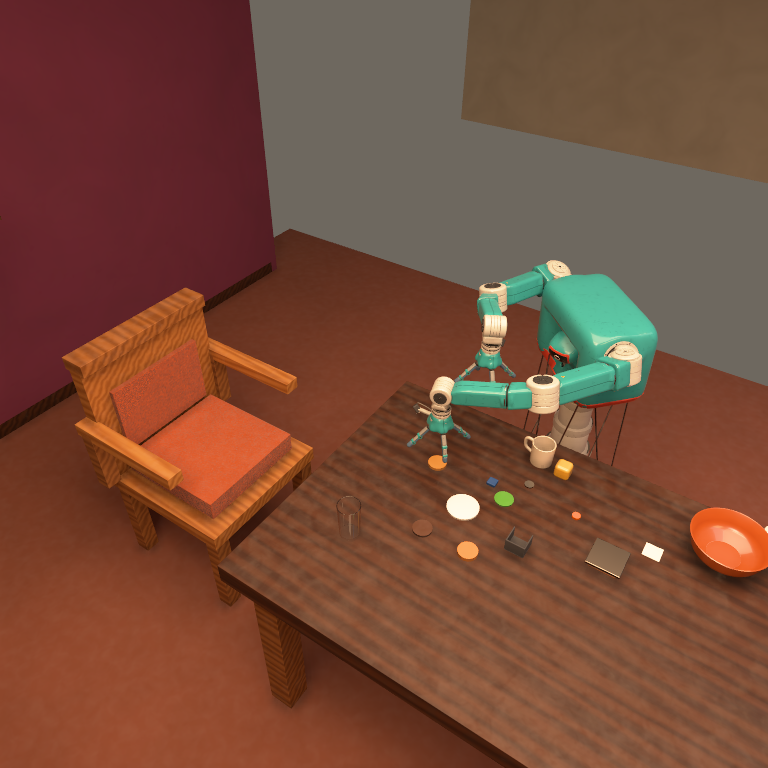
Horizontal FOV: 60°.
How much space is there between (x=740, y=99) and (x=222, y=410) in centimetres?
555.8

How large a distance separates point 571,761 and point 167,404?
187.2cm

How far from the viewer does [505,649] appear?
1662 mm

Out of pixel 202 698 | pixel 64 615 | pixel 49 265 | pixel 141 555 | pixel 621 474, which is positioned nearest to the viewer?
pixel 621 474

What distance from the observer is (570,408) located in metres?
2.434

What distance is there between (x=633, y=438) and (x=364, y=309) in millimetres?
1850

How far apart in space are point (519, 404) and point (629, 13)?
5.605 meters

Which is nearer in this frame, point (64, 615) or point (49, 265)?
point (64, 615)

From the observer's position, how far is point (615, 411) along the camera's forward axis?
3.559 m

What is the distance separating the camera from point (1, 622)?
255.6cm

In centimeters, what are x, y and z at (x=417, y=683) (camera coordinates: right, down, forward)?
(8.1, 72.1, 159.1)

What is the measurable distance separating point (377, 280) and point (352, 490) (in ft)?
9.035

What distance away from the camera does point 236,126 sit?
391.8 cm

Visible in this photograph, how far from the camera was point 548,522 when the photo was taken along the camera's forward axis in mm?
1977

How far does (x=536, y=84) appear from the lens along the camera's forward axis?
673.7 cm

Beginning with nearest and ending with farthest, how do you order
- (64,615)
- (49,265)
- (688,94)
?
(64,615) → (49,265) → (688,94)

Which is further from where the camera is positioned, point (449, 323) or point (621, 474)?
point (449, 323)

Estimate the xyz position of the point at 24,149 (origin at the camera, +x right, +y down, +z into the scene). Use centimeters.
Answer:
(-158.9, -103.6, 292.3)

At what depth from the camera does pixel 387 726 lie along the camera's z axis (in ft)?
7.444

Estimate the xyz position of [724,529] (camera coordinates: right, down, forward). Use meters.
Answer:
(0.996, 0.425, 1.934)

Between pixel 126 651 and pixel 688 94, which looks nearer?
pixel 126 651

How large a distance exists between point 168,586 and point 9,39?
2.331 m

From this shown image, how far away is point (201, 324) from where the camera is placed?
2641 millimetres
